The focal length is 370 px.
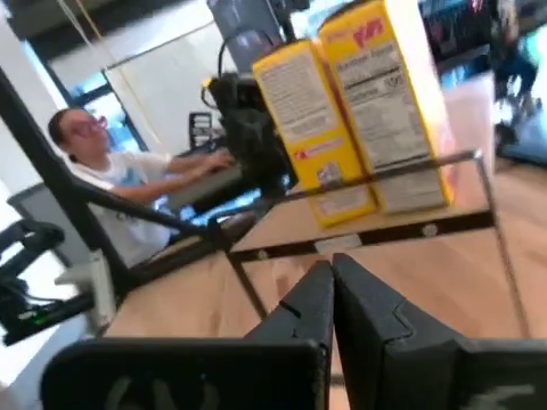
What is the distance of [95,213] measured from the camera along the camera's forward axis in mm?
763

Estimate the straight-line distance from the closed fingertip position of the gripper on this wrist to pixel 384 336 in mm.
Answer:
49

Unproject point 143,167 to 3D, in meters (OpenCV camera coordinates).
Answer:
(-0.579, -0.165, 1.690)

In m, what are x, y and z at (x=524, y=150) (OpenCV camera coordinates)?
(0.383, -0.083, 0.537)

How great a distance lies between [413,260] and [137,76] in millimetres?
3438

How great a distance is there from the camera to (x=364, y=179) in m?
0.228

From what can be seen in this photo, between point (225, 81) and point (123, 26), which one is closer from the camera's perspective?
point (225, 81)

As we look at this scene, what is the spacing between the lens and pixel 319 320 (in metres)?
0.065

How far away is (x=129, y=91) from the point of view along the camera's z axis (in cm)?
337.0

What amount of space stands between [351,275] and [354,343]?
0.016 meters

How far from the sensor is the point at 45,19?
11.281 ft

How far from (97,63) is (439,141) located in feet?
13.006

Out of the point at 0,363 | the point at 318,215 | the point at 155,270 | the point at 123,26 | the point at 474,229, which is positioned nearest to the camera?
the point at 474,229

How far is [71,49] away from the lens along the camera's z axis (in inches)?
138.13

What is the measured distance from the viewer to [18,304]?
0.808 meters

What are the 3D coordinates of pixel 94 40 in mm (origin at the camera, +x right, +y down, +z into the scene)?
(-1642, -1512, 3485)

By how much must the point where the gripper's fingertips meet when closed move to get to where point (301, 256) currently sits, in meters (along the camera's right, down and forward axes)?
(0.003, 0.019, 0.160)

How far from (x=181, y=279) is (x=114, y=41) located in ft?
11.350

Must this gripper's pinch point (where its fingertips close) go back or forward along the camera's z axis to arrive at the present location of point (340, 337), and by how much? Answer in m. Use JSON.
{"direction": "back", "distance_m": 0.019}

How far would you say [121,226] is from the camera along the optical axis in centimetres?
81.6

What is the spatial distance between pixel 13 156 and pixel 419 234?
349.6 centimetres

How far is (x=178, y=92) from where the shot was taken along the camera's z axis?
3.385 m

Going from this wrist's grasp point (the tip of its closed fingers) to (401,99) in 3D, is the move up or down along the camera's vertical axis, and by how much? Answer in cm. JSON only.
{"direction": "up", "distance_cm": 7.6}

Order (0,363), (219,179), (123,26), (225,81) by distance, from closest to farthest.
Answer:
1. (225,81)
2. (219,179)
3. (0,363)
4. (123,26)

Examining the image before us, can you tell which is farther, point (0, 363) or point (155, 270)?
point (0, 363)

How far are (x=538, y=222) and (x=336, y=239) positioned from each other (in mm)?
292

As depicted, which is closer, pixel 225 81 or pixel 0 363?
pixel 225 81
